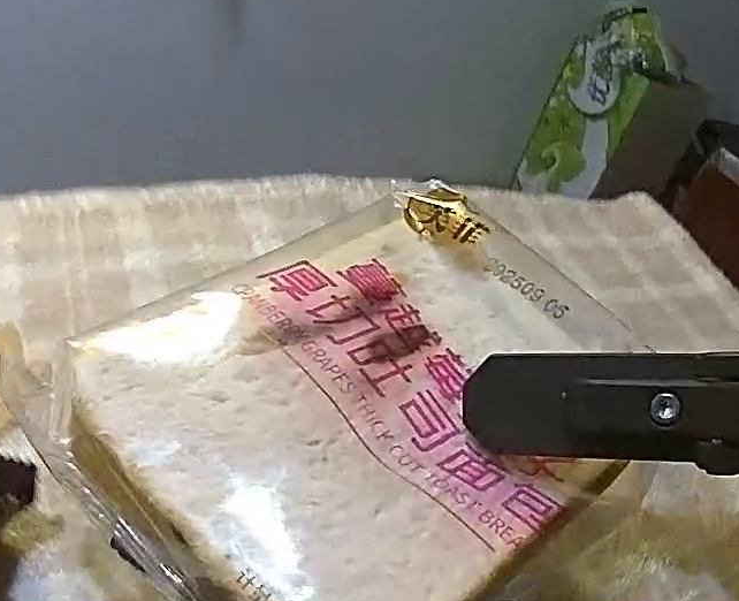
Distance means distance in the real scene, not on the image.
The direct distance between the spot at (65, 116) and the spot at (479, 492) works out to 637 mm.
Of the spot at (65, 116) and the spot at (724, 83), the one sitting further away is the spot at (724, 83).
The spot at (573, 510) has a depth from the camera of 129 mm.
